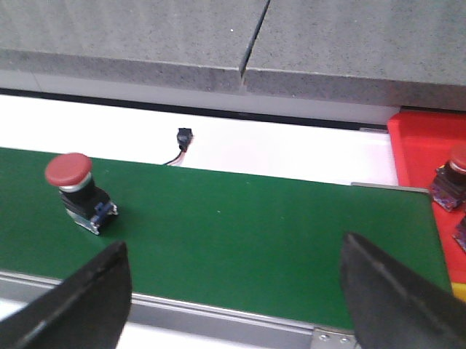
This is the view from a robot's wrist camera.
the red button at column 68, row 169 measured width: 3.5cm
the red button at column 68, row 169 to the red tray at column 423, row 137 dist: 45.3cm
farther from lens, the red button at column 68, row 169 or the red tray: The red tray
